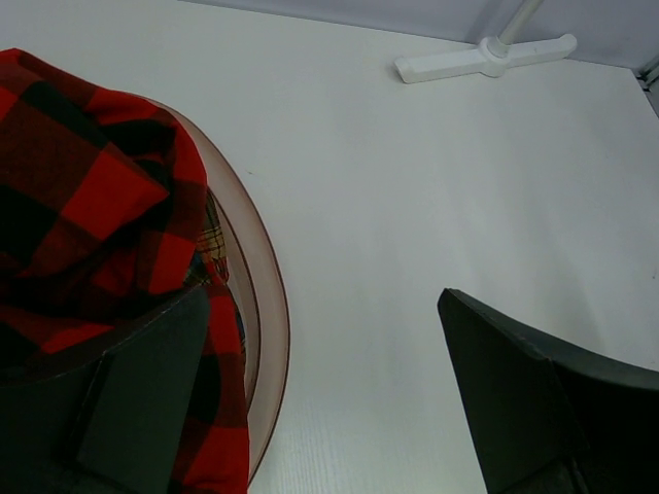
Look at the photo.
Question: Camera distance of the multicolour plaid shirt @ 212,235 in millimetres? Roughly is fine. Reply in plain English.
Answer: Seen from the camera, the multicolour plaid shirt @ 212,235 lies at a depth of 313 millimeters.

Question: In this photo, does point 623,136 lie less than 400 millimeters from the point the shot was taken from? Answer yes or no.
Answer: no

Question: Point 271,53 is how far from the camera in millimetres? Roughly is fine. Reply in plain English.
Answer: Point 271,53 lies at roughly 542 millimeters from the camera.

Question: Which of the two, point 168,41 or point 444,422, is further from the camera? Reply in plain English.
Answer: Of the pair point 168,41 and point 444,422, the one farther out is point 168,41.

